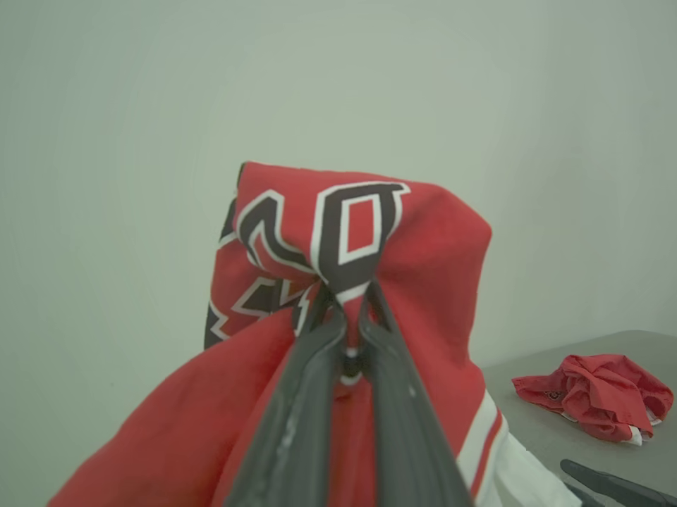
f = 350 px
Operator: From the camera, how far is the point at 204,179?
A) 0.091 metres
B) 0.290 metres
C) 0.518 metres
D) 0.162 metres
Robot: C)
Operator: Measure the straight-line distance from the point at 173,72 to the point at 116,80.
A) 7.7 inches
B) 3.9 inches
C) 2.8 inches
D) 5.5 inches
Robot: C)
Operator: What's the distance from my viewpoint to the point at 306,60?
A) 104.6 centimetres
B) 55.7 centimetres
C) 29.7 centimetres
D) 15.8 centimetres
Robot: B)
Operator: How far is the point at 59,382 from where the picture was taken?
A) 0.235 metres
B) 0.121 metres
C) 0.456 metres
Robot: C)
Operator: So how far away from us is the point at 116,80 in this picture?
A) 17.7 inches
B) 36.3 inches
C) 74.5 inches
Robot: A)
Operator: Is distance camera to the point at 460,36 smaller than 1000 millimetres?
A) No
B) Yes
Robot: B)
